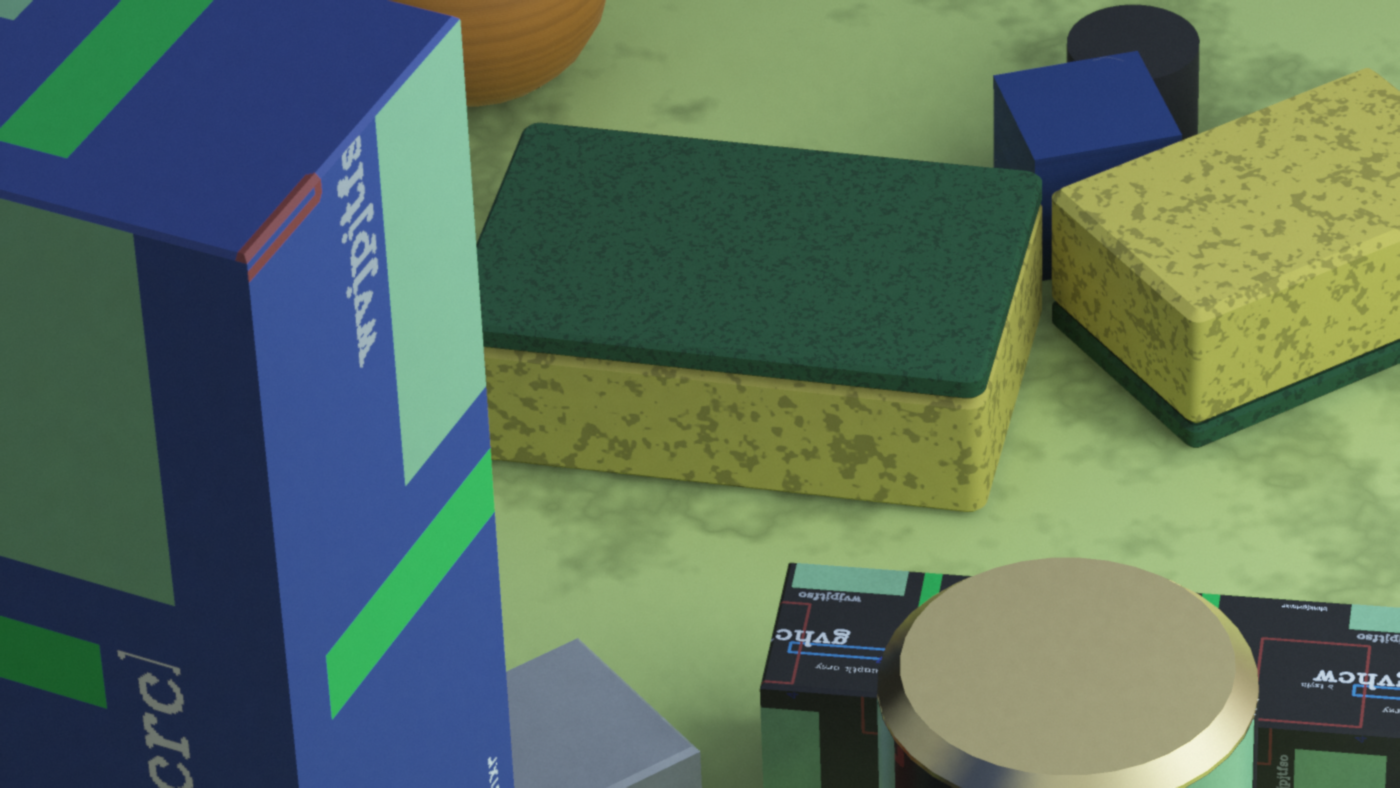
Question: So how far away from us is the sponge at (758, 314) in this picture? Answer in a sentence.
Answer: The picture puts the sponge at (758, 314) at a depth of 4 ft.

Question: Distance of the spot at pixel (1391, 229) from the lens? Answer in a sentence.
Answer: From where the picture was taken, the spot at pixel (1391, 229) is about 4 ft away.

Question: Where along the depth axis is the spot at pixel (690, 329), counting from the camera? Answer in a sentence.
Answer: The spot at pixel (690, 329) appears at a camera distance of 4 ft.

